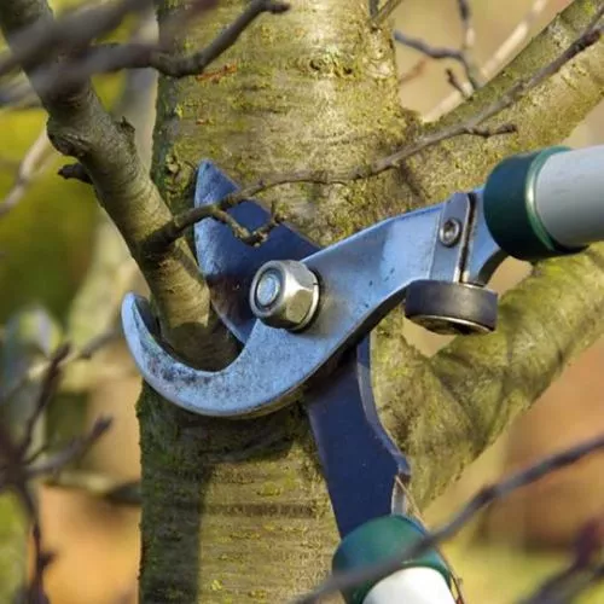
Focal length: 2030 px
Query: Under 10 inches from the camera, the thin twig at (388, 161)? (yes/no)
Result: No.
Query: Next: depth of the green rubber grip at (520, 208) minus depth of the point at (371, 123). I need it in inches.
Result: -5.6
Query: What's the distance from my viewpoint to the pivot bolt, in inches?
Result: 23.5
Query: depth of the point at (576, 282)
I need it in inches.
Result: 28.8
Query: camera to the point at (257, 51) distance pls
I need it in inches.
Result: 26.2
